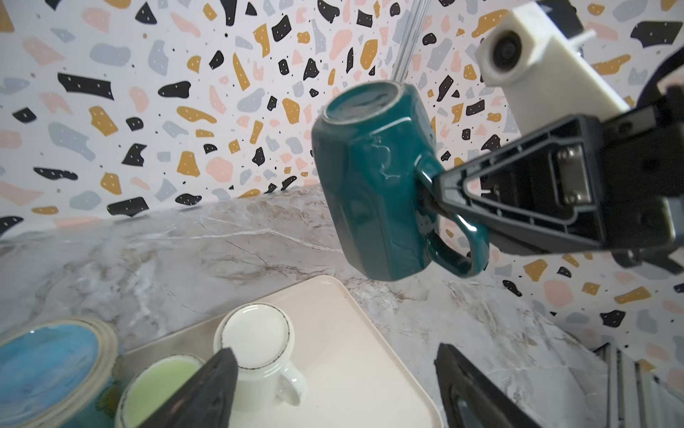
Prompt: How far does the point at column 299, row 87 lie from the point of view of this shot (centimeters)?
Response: 54.4 cm from the camera.

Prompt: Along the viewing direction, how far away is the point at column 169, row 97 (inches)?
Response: 15.8 in.

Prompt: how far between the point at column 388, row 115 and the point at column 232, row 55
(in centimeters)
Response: About 44.2 cm.

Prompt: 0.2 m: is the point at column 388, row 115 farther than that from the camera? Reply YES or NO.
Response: NO

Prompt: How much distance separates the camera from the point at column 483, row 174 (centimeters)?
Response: I'd estimate 12.2 cm.

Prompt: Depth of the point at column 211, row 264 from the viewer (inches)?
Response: The camera is 15.9 in from the point at column 211, row 264.

